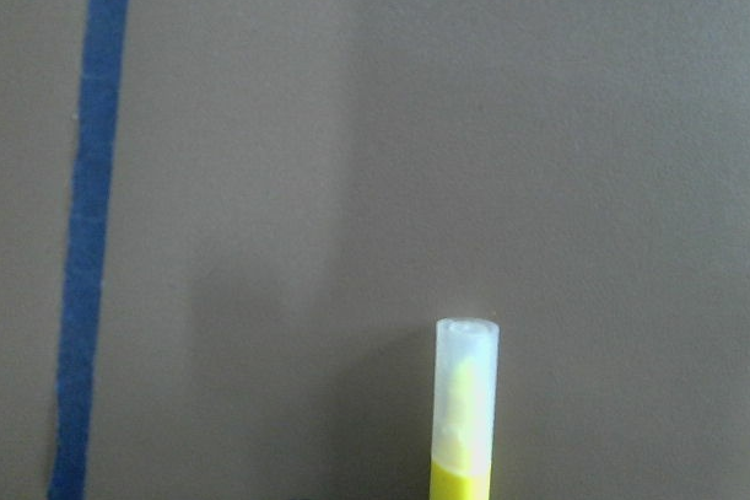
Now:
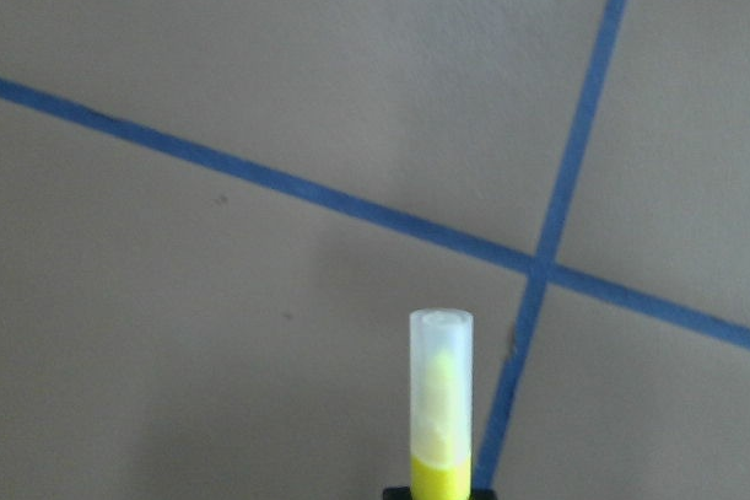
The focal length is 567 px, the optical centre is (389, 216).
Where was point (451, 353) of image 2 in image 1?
moved
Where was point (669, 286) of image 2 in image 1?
out of view
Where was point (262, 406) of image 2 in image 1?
out of view
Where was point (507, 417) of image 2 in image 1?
out of view
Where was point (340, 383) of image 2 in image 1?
out of view
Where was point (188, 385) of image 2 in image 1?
out of view
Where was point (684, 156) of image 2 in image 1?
out of view
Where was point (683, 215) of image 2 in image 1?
out of view
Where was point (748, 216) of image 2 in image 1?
out of view
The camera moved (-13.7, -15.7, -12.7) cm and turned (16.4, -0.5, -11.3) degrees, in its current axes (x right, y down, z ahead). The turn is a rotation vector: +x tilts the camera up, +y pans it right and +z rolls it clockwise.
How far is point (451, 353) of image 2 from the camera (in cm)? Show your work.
Match in image 1: it moved, so can't triangulate
Depth by eye ≈ 15.0 cm
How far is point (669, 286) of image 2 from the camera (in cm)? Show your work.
Match in image 1: out of view, so can't triangulate
Depth by eye ≈ 30.0 cm
